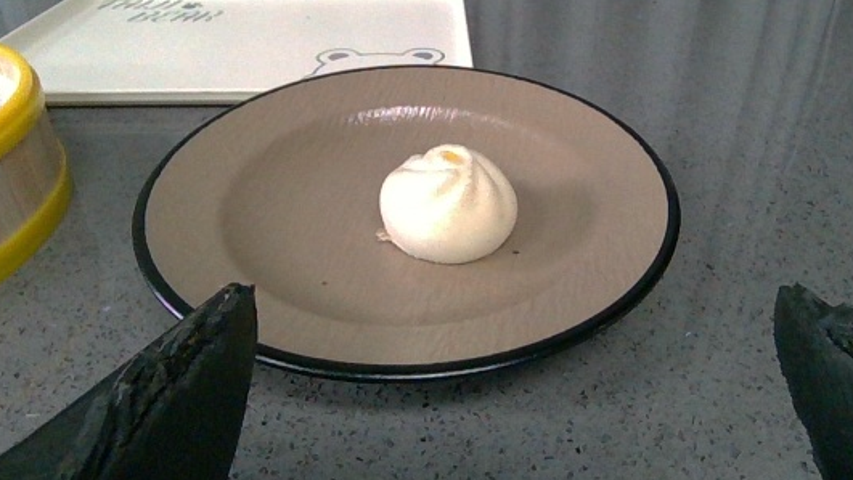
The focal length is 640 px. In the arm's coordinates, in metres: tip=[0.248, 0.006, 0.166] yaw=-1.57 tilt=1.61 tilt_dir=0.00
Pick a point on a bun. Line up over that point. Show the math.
Bun: at (450, 203)
Spot straight below the gripper: below the picture
Error right in the picture ≈ -0.008 m
Error up in the picture ≈ 0.136 m
Picture right, in the arm's axes = (cos(yaw), sin(yaw)) = (cos(-1.57), sin(-1.57)) = (0.001, -1.000)
Picture up, in the arm's axes = (-sin(yaw), cos(yaw)) = (1.000, 0.001)
Move = error right · picture right + error up · picture up = -0.008 · (0.001, -1.000) + 0.136 · (1.000, 0.001) = (0.136, 0.008) m
Goal = tip + move = (0.248, 0.006) + (0.136, 0.008) = (0.384, 0.014) m
Distance to move = √(0.136² + 0.008²) = 0.136 m
Lined up to begin with (within 0.02 m)? 0.136 ≥ 0.02, so no
